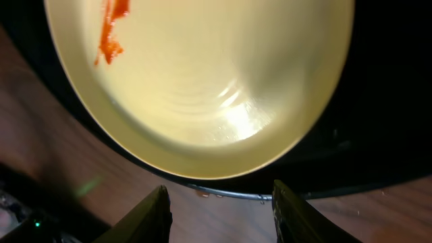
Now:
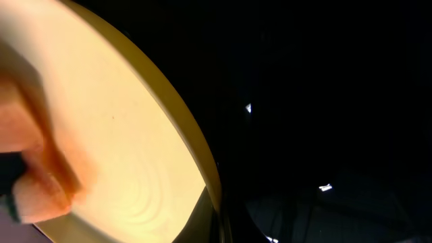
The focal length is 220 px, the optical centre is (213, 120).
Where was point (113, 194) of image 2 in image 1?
[163, 52]
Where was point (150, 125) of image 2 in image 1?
out of view
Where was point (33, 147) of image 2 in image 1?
out of view
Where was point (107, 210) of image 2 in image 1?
[146, 73]
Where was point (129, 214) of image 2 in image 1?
[171, 76]
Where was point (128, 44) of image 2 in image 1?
out of view
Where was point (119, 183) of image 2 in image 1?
[176, 38]
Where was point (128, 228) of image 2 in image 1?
[163, 93]
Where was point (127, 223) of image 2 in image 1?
[164, 87]
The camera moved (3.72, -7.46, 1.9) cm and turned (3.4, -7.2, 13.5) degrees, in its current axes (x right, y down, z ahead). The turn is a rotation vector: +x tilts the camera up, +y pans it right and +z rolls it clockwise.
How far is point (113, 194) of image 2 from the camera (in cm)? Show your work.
Same point in image 1: (163, 52)
Lens distortion: small
With the camera's turn undone = (163, 52) rotated by (-3.4, 7.2, -13.5) degrees = (179, 77)
Disparity in y = 77 - 194 = -117 px
Pixels from centre = 77 - 120 = -43 px
Depth = (focal length * move down - pixels from centre * move ahead) / disparity = (220 * (-7.46) - (-43) * 1.9) / (-117) = (-1641.2 - (-81.7)) / (-117) = -1559.5 / (-117) = 13.3 cm
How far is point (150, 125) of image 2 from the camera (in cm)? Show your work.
Same point in image 1: out of view, so can't triangulate
Estimated depth: about 9.5 cm
